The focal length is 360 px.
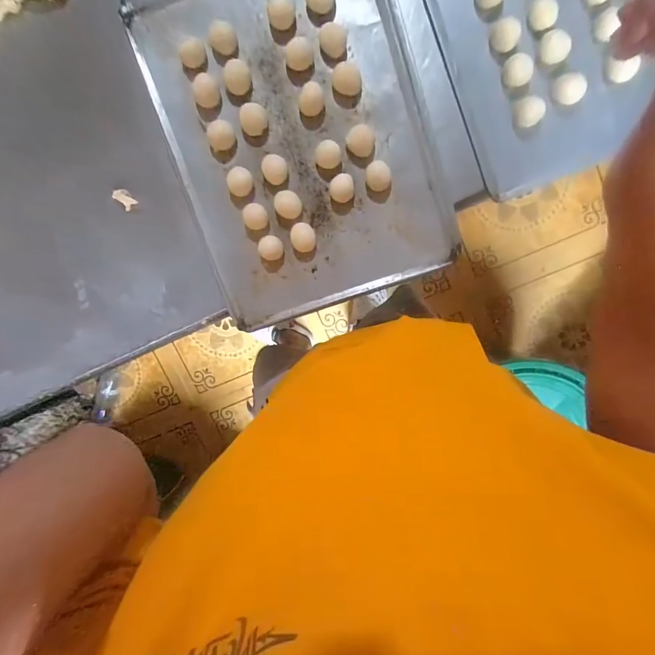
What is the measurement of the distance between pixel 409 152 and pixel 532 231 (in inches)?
39.16

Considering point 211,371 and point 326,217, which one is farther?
point 211,371

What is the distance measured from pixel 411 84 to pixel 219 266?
0.363 metres

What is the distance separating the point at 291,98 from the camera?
0.489 meters

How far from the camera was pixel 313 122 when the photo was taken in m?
0.493

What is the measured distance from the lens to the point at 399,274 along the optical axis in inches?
20.32

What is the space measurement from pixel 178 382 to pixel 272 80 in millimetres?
1308

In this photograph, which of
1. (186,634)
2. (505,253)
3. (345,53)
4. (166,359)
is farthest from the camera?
(166,359)

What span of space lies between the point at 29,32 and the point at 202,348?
109.0 cm

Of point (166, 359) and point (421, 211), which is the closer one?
point (421, 211)

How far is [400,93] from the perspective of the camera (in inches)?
18.81

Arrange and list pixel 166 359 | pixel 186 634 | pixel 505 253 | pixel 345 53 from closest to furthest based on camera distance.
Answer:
1. pixel 186 634
2. pixel 345 53
3. pixel 505 253
4. pixel 166 359

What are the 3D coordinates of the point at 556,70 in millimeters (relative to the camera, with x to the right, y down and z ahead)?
(305, -342, 478)

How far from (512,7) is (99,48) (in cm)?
62.3

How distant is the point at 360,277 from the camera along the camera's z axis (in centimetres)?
53.2

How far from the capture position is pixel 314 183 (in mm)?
506

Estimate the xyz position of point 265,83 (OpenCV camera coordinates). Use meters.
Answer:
(-0.084, -0.330, 0.487)

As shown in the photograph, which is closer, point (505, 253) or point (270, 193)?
point (270, 193)

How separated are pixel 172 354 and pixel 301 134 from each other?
3.972 feet

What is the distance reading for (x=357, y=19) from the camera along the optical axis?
0.469 meters

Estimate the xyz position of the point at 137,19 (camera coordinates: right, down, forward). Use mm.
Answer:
(-255, -413, 481)

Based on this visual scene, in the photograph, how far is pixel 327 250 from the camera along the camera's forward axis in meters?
0.519

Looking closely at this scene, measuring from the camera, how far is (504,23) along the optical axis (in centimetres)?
47.8
